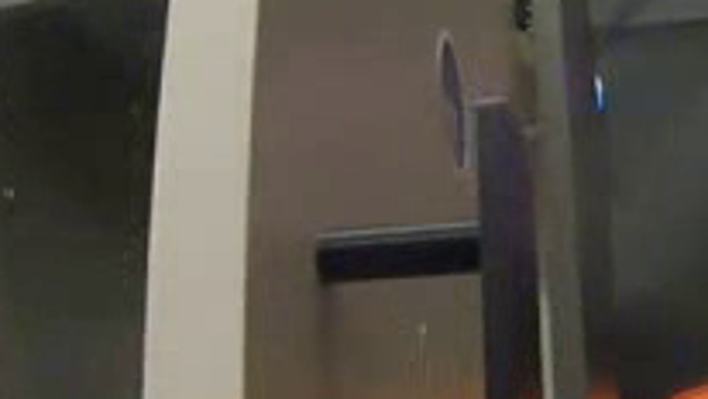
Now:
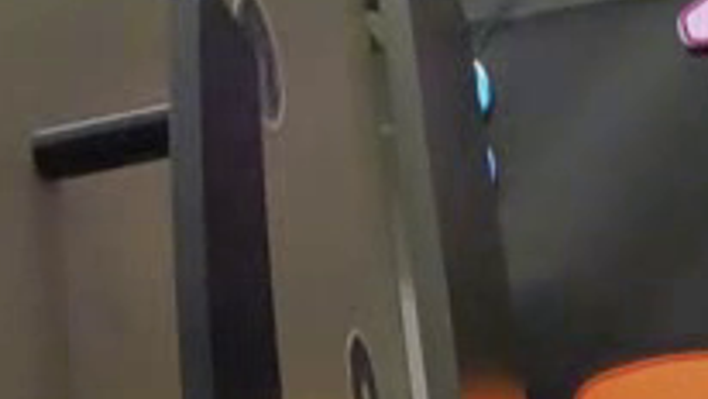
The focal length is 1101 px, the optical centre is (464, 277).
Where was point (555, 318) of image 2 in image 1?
[651, 329]
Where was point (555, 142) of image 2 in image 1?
[664, 154]
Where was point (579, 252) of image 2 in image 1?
[680, 266]
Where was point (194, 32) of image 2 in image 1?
[493, 153]
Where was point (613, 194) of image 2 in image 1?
out of view
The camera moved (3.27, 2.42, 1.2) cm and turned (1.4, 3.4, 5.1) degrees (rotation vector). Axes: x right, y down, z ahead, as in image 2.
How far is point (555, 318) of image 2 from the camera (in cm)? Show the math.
In image 1: (651, 329)
Lens distortion: too large to triangulate
Depth by eye ≈ 99.5 cm
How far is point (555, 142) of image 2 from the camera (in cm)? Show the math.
In image 1: (664, 154)
Lens distortion: too large to triangulate
Depth by eye ≈ 104.3 cm
